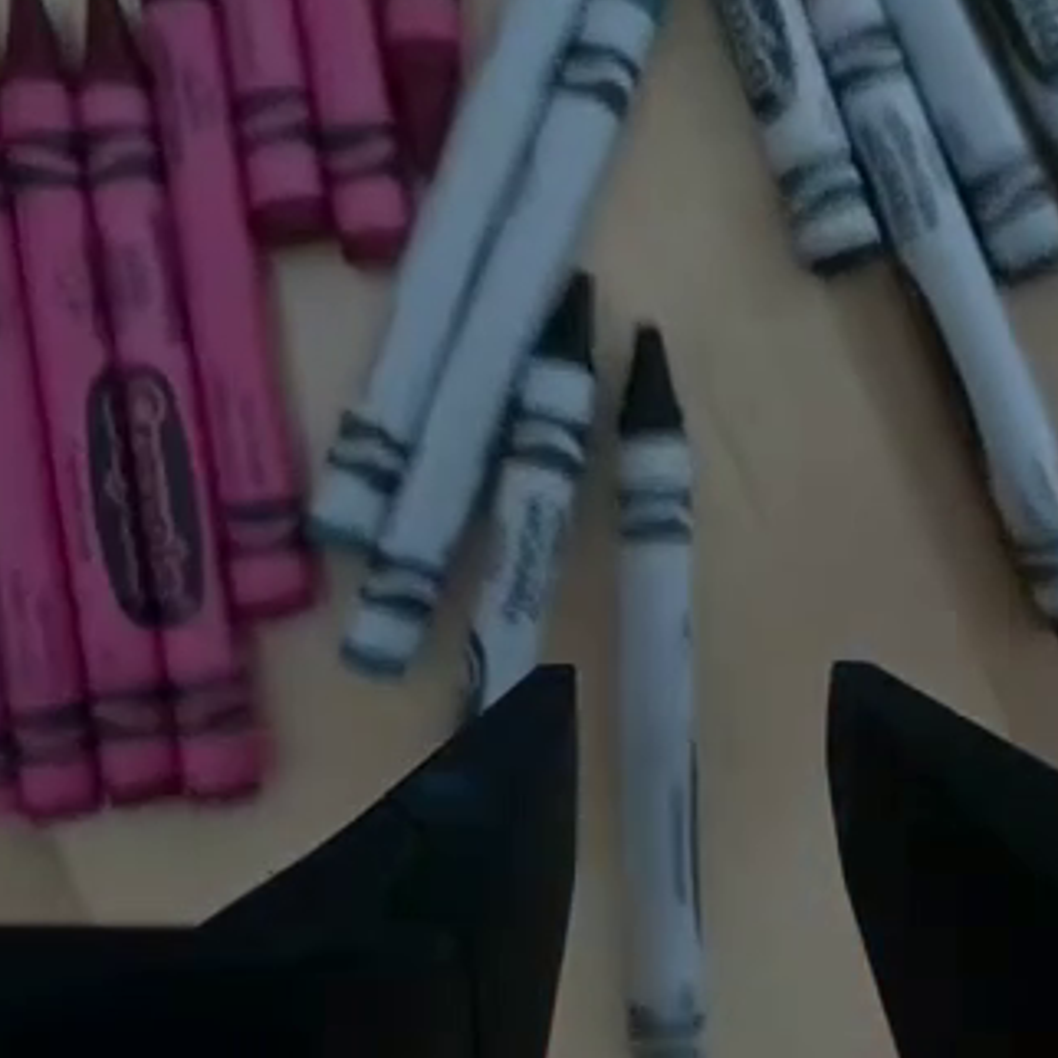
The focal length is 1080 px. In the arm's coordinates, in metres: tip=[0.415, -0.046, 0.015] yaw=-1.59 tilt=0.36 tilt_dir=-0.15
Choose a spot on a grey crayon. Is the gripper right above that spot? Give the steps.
Grey crayon: pixel (658, 691)
Spot straight below the gripper: (680, 680)
Offset right in the picture ≈ -0.003 m
Offset up in the picture ≈ -0.001 m
Picture right, in the arm's axes = (cos(yaw), sin(yaw)) = (cos(-1.59), sin(-1.59)) = (-0.019, -1.000)
Picture up, in the arm's axes = (-sin(yaw), cos(yaw)) = (1.000, -0.019)
Move = offset right * picture right + offset up * picture up = -0.003 * (-0.019, -1.000) + (-0.001) * (1.000, -0.019) = (-0.001, 0.003) m
Target = tip + move = (0.415, -0.046) + (-0.001, 0.003) = (0.414, -0.043) m
Length of the move = sqrt((-0.001)^2 + 0.003^2) = 0.003 m
Lined up (within 0.02 m)? 0.003 < 0.02, so yes
